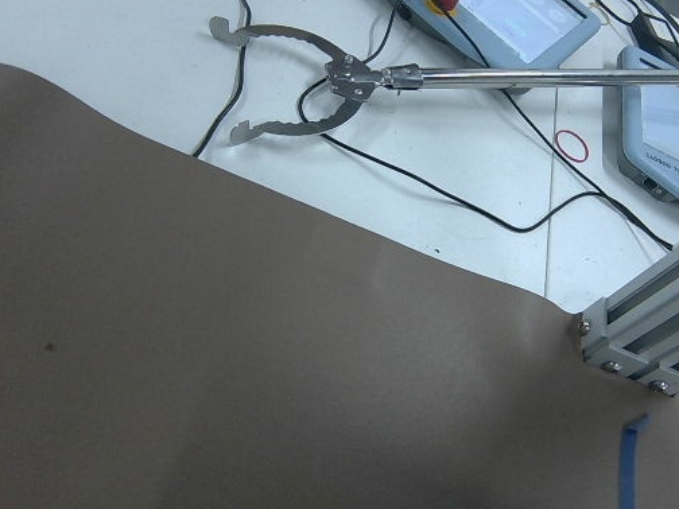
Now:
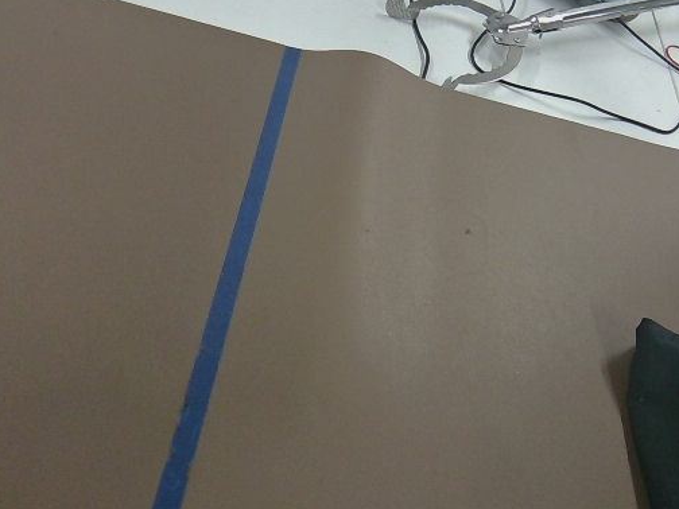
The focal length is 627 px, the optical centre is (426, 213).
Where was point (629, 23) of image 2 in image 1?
[518, 97]
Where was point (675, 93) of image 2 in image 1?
[549, 186]
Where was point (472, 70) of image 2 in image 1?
[290, 118]
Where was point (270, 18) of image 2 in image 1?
[49, 13]
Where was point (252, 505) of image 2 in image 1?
out of view
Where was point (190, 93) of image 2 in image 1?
out of view
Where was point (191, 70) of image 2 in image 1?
out of view
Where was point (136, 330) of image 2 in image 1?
out of view
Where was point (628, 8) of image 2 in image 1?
[512, 80]
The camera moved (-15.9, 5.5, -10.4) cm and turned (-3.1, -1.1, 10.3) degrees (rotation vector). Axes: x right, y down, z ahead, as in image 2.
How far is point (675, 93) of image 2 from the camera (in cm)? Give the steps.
In image 1: (549, 186)
Lens distortion: small
With the camera's turn undone = (549, 186) rotated by (3.1, 1.1, -10.3) degrees = (552, 129)
Shift in x = 552 - 675 = -123 px
Pixels from centre = 552 - 426 = 126 px
Depth = (focal length * move right - pixels from centre * move ahead) / shift = (627 * (-15.9) - 126 * (-10.4)) / (-123) = (-9969.3 - (-1310.4)) / (-123) = -8658.9 / (-123) = 70.4 cm
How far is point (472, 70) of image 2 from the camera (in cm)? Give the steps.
In image 1: (290, 118)
Lens distortion: small
With the camera's turn undone = (290, 118) rotated by (3.1, 1.1, -10.3) degrees = (283, 109)
Shift in x = 283 - 472 = -189 px
Pixels from centre = 283 - 426 = -143 px
Depth = (focal length * move right - pixels from centre * move ahead) / shift = (627 * (-15.9) - (-143) * (-10.4)) / (-189) = (-9969.3 - 1487.2) / (-189) = -11456.5 / (-189) = 60.6 cm
